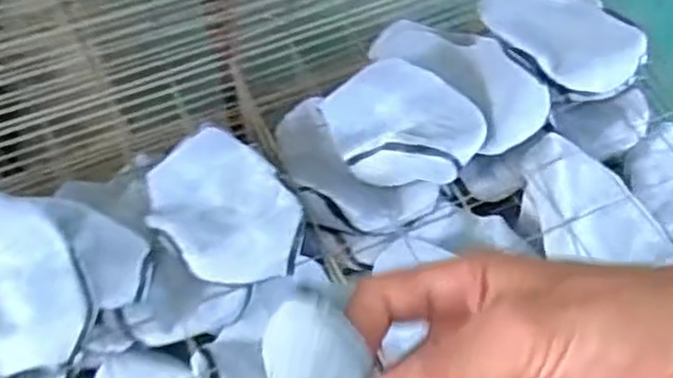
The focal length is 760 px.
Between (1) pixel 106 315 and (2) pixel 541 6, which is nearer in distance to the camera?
(1) pixel 106 315

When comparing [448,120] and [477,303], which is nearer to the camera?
[477,303]

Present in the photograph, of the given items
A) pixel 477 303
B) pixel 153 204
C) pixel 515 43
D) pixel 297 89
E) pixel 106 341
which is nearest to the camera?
pixel 477 303

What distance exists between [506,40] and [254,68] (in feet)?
1.343

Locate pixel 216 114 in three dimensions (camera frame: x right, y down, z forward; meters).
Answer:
(-0.209, -0.129, 1.318)

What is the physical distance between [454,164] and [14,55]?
2.267 feet

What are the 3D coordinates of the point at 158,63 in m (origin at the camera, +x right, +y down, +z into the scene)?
(-0.287, -0.202, 1.219)

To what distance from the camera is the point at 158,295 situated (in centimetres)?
99.4

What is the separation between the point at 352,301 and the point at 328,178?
2.558 ft

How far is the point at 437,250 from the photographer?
104.6cm

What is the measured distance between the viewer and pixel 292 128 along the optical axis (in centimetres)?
118.9

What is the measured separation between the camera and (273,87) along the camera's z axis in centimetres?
128.1

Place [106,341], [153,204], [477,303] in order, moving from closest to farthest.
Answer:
[477,303] → [106,341] → [153,204]

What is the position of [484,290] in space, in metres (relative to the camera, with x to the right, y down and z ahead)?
(0.056, 0.039, 0.288)

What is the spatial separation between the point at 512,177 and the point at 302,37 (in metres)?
0.429

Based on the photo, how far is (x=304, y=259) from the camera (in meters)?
1.014

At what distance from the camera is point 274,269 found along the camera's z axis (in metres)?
0.960

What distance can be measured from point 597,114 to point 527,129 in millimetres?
140

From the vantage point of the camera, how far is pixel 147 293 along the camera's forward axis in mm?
991

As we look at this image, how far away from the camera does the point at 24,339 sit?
900mm

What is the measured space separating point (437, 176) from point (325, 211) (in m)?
0.162

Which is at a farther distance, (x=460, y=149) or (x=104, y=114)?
(x=104, y=114)

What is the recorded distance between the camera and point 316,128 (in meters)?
1.141
